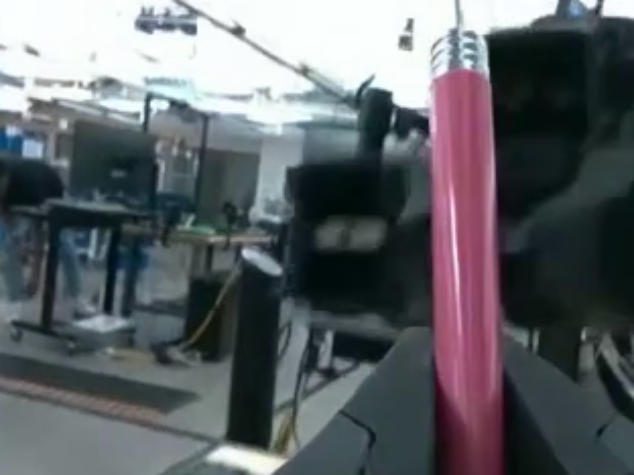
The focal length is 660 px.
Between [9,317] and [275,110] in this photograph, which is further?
[275,110]

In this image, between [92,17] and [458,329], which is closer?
[458,329]

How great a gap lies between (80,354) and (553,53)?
14.253 ft

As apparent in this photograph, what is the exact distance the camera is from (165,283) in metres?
5.320

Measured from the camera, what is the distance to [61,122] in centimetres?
555.3

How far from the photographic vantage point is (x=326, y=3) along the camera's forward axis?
188.08 inches

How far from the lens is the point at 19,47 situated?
18.266 feet

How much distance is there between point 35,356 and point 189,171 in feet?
6.179

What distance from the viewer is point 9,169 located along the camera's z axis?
179.70 inches

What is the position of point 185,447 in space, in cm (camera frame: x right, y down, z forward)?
(-58.0, 94.9, 304.3)

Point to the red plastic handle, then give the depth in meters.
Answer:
(468, 307), 0.081 meters

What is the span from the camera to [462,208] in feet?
0.279

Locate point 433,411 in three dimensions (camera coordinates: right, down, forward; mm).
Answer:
(15, 22, 82)

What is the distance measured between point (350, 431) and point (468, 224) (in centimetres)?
3.1

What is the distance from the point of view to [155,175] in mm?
4540

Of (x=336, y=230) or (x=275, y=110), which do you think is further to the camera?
(x=275, y=110)

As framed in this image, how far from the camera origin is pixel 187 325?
15.317 feet

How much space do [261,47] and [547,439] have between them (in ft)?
17.984
